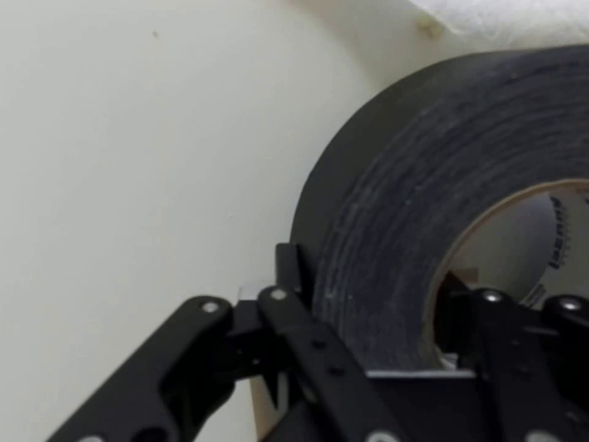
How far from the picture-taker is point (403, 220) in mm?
121

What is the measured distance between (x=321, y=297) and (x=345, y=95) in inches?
3.93

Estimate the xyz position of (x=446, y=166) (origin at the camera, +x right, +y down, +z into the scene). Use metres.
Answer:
(0.039, -0.014, 0.118)

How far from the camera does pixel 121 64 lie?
17.6 centimetres

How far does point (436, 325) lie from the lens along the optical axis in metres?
0.140

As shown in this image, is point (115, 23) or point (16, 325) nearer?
point (115, 23)

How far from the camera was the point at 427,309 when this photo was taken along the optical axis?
13.2 centimetres

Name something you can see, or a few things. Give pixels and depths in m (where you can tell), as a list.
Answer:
- white paper [523, 15]
- tape [394, 233]: 0.122 m

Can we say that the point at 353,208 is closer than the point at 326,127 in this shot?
Yes

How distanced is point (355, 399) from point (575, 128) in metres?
0.092

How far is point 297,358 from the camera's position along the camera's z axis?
9.2cm

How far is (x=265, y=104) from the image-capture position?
18.8cm

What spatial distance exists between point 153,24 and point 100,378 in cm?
15.8

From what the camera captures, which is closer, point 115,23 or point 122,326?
point 115,23

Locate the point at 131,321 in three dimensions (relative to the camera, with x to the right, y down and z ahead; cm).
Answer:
(-7.4, 4.6, 20.2)

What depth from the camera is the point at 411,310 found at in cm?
13.1

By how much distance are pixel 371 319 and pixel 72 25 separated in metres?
0.155

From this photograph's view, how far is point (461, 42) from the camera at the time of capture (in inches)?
7.20
